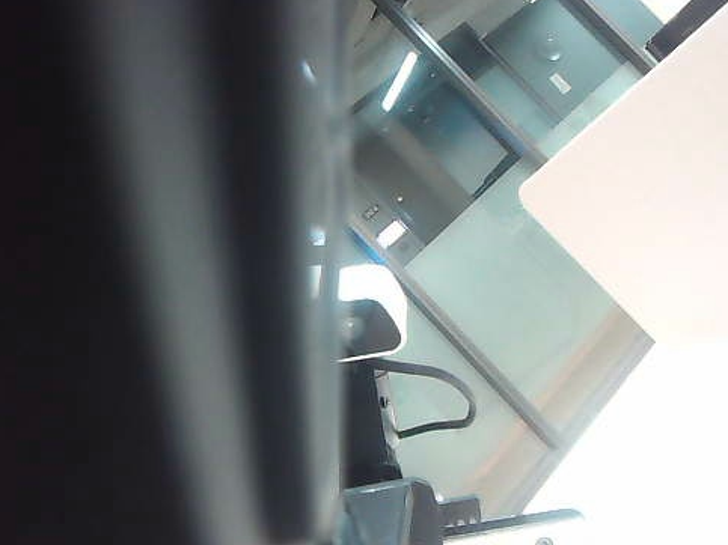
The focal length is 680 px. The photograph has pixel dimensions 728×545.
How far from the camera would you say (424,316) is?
124.87 inches

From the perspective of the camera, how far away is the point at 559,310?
10.597ft

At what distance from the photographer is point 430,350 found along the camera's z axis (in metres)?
3.131

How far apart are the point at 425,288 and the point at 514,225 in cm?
55.2

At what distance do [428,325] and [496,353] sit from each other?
33.1 cm

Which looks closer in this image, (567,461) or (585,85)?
(567,461)

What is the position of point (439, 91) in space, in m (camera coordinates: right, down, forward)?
(0.385, -0.927, 3.479)

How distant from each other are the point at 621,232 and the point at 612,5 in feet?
9.865

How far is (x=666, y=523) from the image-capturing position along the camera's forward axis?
2.312ft

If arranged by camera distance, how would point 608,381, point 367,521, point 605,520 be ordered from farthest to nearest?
point 608,381 → point 605,520 → point 367,521

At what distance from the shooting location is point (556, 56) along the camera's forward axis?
359.1cm

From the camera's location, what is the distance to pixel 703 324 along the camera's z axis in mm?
937

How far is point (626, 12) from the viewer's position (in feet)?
11.339

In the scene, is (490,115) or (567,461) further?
(490,115)

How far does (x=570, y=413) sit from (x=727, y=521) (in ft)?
8.438

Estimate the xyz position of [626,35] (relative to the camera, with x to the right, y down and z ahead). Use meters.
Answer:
(1.316, -1.192, 3.431)

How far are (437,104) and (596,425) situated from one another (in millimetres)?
2630

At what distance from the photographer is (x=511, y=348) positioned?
315.7 centimetres

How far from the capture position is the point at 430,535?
0.721 feet

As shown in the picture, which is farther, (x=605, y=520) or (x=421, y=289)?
(x=421, y=289)

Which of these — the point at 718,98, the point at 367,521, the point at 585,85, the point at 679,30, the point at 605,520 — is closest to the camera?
the point at 367,521

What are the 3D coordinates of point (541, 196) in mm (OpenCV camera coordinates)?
(252, -108, 971)

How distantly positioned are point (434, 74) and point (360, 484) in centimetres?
341.5
